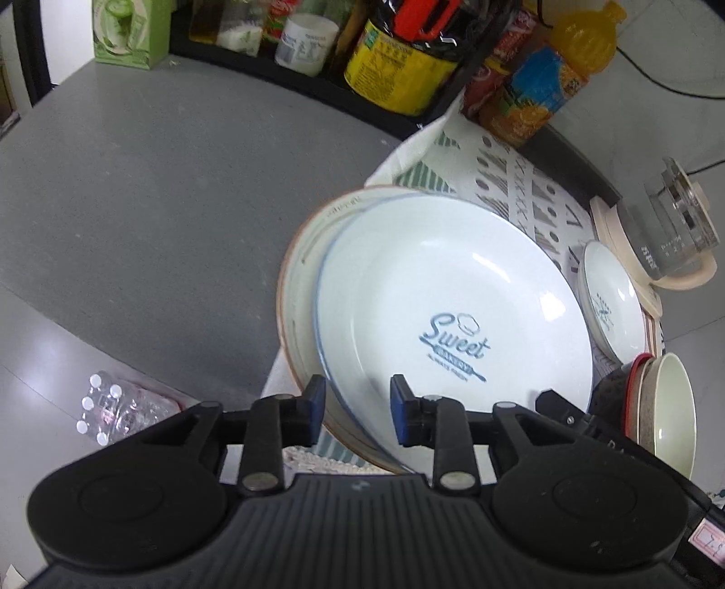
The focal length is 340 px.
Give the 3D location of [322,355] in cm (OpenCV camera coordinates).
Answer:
(-1.7, 2.5, 15.4)

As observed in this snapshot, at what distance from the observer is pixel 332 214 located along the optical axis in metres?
0.198

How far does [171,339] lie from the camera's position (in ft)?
0.579

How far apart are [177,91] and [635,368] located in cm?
48.5

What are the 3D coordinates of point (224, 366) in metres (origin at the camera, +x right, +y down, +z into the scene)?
(-0.078, 0.038, 0.183)

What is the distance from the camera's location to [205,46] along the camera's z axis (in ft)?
0.813

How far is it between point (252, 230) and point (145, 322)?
9.5cm

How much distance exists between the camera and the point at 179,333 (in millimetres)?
180

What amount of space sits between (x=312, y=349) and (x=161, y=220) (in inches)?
5.57

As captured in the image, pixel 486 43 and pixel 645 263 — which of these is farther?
pixel 645 263

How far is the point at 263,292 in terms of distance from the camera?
0.684ft

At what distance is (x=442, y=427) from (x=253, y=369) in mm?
135

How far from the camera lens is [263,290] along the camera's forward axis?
0.209 metres

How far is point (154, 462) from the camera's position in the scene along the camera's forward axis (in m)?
0.058

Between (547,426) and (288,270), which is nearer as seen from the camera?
(547,426)

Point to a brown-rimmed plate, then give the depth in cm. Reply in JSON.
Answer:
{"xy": [304, 254], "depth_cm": 18.3}

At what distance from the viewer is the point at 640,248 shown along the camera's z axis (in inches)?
13.92

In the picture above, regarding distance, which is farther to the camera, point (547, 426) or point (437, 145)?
point (437, 145)
